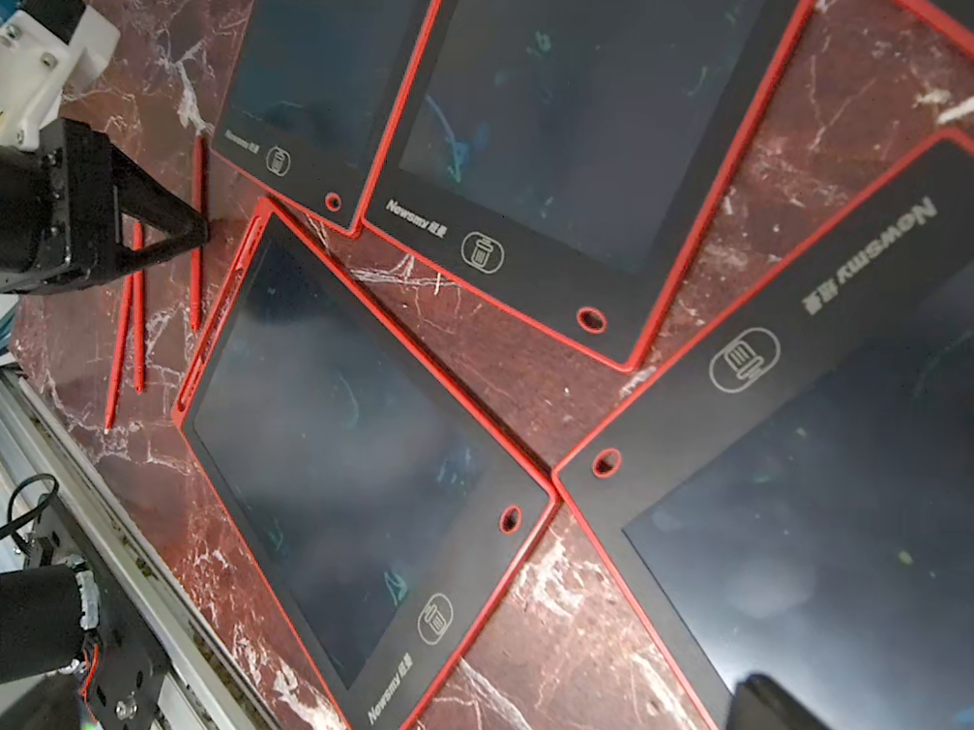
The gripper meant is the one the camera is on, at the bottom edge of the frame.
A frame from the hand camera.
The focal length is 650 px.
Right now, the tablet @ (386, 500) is 19 cm from the gripper tips.
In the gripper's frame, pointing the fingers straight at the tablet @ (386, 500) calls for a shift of 1 cm left and 10 cm down.
